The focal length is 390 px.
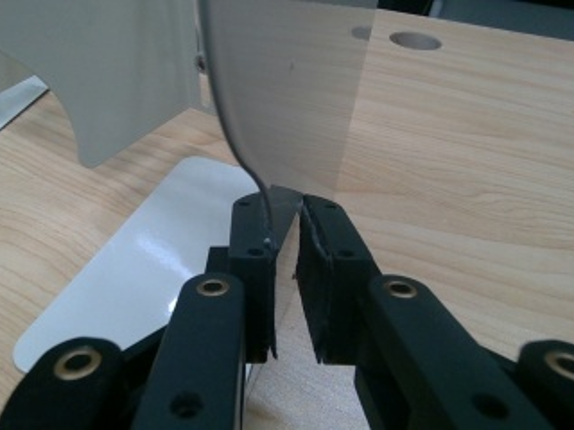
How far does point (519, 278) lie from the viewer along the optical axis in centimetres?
18.1

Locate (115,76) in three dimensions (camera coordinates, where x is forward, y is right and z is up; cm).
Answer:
(19.4, -8.9, 7.2)

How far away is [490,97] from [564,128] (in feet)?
0.176

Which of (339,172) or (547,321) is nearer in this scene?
(547,321)

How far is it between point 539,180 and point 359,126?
109mm

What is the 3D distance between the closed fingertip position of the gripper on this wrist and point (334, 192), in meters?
0.102

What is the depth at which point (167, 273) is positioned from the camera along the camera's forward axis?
16.4 centimetres

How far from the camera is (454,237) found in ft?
0.646

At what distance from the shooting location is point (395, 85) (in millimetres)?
318

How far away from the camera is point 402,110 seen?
289 millimetres

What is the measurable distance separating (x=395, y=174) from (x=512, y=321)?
9.7cm

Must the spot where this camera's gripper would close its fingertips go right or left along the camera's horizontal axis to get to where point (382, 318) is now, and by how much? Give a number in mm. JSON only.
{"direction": "right", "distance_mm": 17}

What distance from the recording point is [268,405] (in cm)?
12.9

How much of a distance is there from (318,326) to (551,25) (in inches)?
73.44

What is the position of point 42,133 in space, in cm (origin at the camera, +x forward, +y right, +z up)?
(23.1, -15.4, 5.1)

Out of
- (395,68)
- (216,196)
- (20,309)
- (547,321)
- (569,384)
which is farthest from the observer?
(395,68)

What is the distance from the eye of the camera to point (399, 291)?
0.240ft

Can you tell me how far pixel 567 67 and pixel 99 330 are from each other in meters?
0.435

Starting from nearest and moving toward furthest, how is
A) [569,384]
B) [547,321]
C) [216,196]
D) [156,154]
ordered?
[569,384], [547,321], [216,196], [156,154]

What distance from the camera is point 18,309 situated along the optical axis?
14.4 centimetres

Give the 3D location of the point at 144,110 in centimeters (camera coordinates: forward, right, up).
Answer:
(22.4, -8.4, 6.2)

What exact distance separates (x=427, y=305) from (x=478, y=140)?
0.755 ft

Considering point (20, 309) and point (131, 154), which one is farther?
point (131, 154)

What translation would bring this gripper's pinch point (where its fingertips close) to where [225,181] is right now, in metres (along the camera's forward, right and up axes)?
(0.100, -0.033, 0.025)

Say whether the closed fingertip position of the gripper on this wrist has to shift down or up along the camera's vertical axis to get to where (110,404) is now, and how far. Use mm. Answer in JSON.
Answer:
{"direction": "down", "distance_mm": 20}

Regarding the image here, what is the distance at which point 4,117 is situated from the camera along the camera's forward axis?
24.1cm
